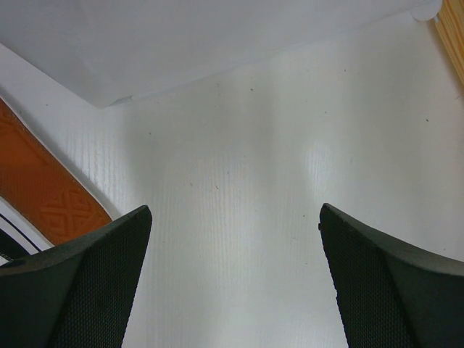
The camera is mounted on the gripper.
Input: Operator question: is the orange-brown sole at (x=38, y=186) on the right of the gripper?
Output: No.
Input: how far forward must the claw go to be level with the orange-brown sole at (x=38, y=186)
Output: ~4.9 centimetres.
